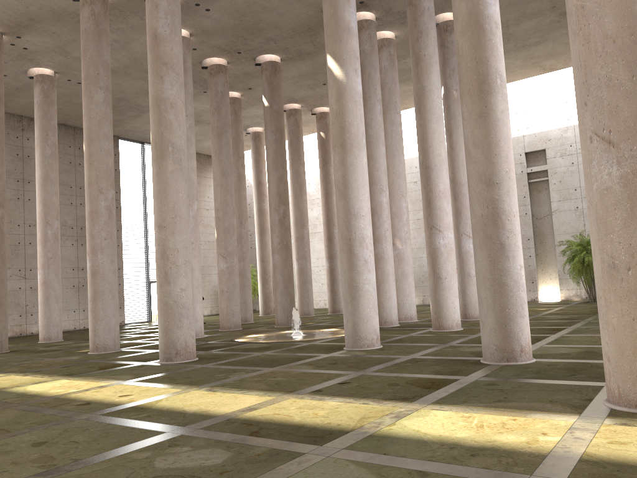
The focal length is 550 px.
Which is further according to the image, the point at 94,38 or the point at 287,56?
the point at 287,56

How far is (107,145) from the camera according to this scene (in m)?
15.7

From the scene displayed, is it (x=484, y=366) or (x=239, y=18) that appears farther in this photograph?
(x=239, y=18)

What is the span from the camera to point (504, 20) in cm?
1984

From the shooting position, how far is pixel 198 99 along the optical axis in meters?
25.9

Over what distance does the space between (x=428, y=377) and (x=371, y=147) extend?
11.2 m

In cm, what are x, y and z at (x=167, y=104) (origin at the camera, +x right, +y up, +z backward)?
(-340, 301, -1240)

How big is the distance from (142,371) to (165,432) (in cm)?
534

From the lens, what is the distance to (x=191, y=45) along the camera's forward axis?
20.2 meters

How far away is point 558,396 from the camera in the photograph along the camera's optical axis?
647 centimetres

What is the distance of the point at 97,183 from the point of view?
15465mm

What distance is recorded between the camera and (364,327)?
1219 cm

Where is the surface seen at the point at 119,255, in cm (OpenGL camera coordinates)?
(-1088, -90, -3021)

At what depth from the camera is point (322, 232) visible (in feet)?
112

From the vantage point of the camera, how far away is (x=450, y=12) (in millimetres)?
18925

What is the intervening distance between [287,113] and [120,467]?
24195mm

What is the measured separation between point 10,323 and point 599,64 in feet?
86.5

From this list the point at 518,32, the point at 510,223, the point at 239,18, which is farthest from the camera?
the point at 518,32

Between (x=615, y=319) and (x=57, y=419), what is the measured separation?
666 centimetres

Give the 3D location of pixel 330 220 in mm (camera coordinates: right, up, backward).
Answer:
(611, 924, -27790)

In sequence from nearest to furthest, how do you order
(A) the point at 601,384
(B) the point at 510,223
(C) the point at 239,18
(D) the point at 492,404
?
(D) the point at 492,404, (A) the point at 601,384, (B) the point at 510,223, (C) the point at 239,18

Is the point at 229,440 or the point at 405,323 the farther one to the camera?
the point at 405,323

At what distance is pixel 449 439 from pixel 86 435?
3859mm
